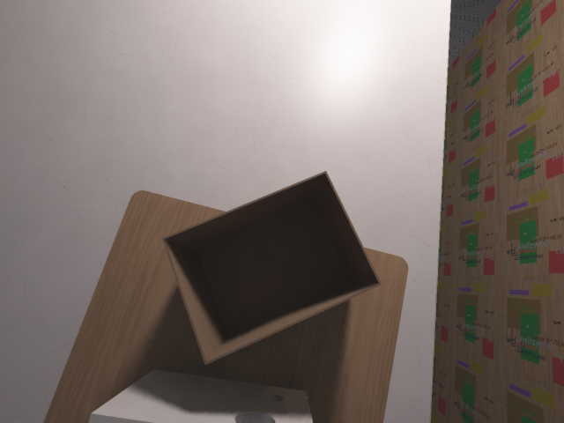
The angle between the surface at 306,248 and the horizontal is 0 deg.
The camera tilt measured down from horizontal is 77 deg.
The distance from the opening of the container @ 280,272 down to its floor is 0.09 meters.
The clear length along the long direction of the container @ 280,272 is 0.13 meters.
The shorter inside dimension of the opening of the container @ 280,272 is 0.09 meters.
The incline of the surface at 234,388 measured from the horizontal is 90 deg.
